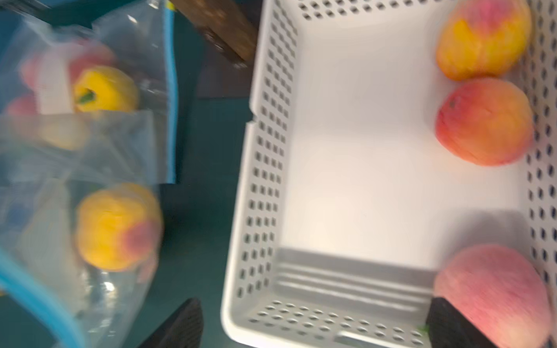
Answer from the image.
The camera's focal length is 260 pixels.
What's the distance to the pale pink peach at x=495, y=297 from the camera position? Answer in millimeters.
176 mm
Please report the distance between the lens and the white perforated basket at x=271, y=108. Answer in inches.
11.0 in
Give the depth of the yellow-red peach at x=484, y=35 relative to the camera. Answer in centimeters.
20.7 cm
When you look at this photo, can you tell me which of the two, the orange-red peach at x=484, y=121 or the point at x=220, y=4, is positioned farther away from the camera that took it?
the point at x=220, y=4
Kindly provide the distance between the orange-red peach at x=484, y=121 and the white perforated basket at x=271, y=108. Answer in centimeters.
19.4 cm
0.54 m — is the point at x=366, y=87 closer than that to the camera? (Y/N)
Y
